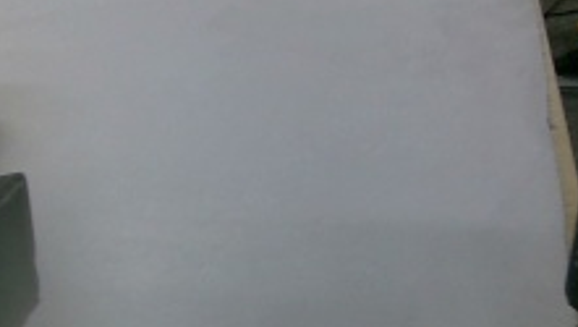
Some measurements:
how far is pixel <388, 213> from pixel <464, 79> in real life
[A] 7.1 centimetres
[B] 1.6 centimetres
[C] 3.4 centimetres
A
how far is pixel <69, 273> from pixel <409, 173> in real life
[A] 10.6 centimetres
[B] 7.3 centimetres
A
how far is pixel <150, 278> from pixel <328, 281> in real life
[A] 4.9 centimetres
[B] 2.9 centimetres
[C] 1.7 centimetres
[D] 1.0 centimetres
A
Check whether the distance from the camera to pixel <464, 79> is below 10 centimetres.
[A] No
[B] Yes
A
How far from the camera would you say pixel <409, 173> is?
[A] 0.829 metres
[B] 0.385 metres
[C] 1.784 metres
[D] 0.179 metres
D
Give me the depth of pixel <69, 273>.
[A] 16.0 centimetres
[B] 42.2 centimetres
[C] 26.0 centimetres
A
